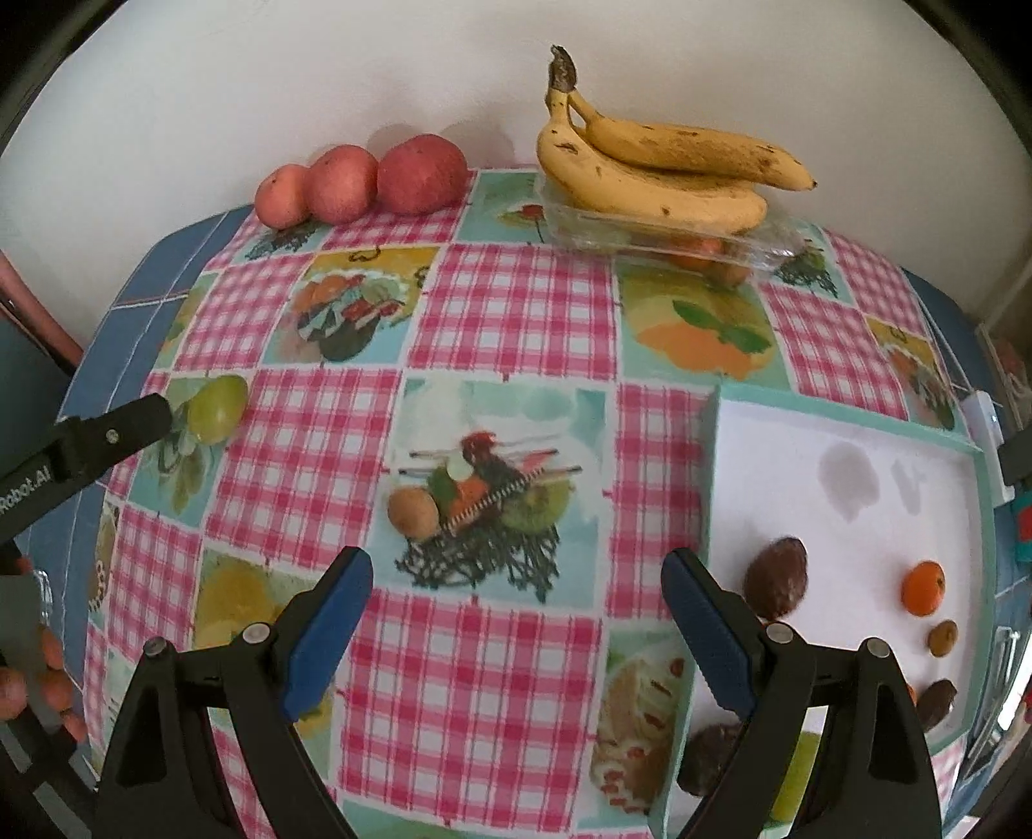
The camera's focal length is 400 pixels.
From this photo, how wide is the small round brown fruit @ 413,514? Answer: Approximately 1 inch
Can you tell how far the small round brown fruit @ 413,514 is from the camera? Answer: Approximately 7 inches
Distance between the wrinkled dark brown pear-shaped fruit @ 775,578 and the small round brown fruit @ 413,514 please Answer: Approximately 7 inches
